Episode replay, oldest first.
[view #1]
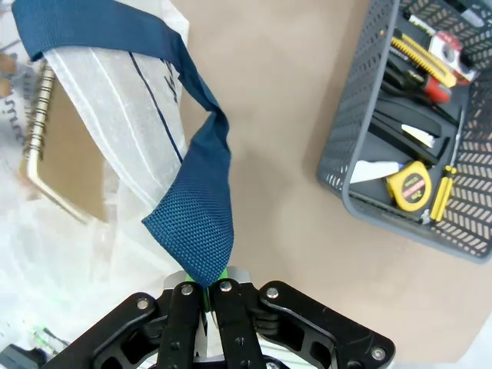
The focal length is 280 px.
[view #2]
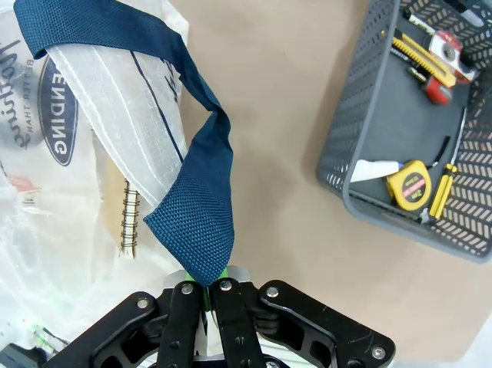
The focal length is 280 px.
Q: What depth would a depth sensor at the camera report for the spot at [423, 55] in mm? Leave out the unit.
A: 279
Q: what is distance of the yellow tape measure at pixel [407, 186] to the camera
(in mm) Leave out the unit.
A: 309
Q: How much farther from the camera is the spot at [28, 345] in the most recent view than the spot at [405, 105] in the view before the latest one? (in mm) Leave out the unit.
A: 167
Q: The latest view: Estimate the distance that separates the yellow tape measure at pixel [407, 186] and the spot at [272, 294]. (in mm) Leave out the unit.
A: 286
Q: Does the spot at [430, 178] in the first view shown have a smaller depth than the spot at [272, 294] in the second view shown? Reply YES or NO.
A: NO
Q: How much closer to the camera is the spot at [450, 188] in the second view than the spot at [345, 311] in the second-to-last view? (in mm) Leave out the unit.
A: 48
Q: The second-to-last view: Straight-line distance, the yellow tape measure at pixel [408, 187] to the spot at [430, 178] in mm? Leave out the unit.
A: 35
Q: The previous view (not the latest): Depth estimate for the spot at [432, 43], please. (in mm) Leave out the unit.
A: 277
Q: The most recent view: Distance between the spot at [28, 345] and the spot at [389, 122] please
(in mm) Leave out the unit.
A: 893
